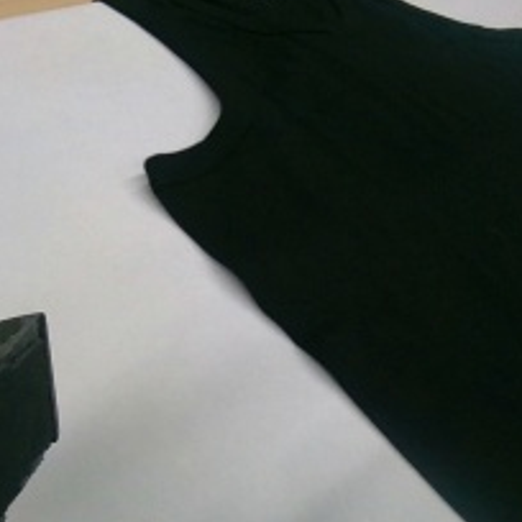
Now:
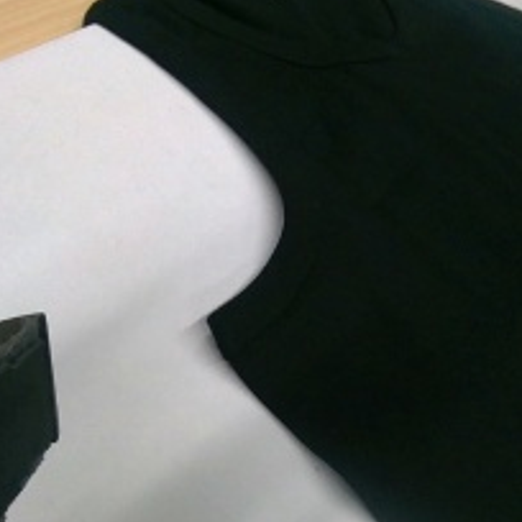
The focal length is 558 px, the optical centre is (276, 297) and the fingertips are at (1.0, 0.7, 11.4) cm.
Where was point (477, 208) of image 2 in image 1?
[381, 125]
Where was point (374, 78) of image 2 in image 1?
[313, 43]
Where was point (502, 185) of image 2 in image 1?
[406, 114]
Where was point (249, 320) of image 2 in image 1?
[180, 171]
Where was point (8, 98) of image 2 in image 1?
[21, 37]
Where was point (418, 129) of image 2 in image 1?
[342, 76]
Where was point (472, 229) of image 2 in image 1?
[374, 136]
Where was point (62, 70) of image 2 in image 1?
[67, 24]
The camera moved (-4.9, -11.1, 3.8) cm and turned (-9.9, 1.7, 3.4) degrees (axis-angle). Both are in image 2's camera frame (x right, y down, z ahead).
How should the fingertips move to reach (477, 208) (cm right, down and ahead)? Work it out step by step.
Same point in image 1: (381, 125)
Lens distortion: small
Corrected for the turn = (381, 125) rotated by (9.9, -1.7, -3.4) degrees = (357, 8)
Shift in y = 8 - 208 = -200 px
Pixels from centre = 8 - 297 = -289 px
Depth = (focal length × move down - pixels from centre × move ahead) / shift = (558 × (-11.1) - (-289) × 3.8) / (-200) = (-6193.8 - (-1098.2)) / (-200) = -5095.6 / (-200) = 25.5 cm
Right of the camera = (x - centre x) × depth / focal length = (477 - 276) × 25.5 / 558 = 9.2 cm
Down from the camera = (y - centre y) × depth / focal length = (208 - 297) × 25.5 / 558 = -4.1 cm
Offset = (right, down, depth) - fingertips = (9.2, -4.1, 25.5) - (1.0, 0.7, 11.4) = (8.2, -4.8, 14.1) cm
Would closing now pinch that exact spot? no
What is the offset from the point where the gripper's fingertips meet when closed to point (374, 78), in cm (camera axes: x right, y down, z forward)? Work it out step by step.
Same point in image 1: (313, 43)
Lens distortion: small
Corrected for the turn = (313, 43) rotated by (9.9, -1.7, -3.4) degrees = (280, -86)
Shift in y = -86 - 78 = -164 px
Pixels from centre = -86 - 297 = -383 px
Depth = (focal length × move down - pixels from centre × move ahead) / shift = (558 × (-11.1) - (-383) × 3.8) / (-164) = (-6193.8 - (-1455.4)) / (-164) = -4738.4 / (-164) = 28.9 cm
Right of the camera = (x - centre x) × depth / focal length = (374 - 276) × 28.9 / 558 = 5.1 cm
Down from the camera = (y - centre y) × depth / focal length = (78 - 297) × 28.9 / 558 = -11.3 cm
Offset = (right, down, depth) - fingertips = (5.1, -11.3, 28.9) - (1.0, 0.7, 11.4) = (4.1, -12.0, 17.5) cm
Would closing now pinch that exact spot? no
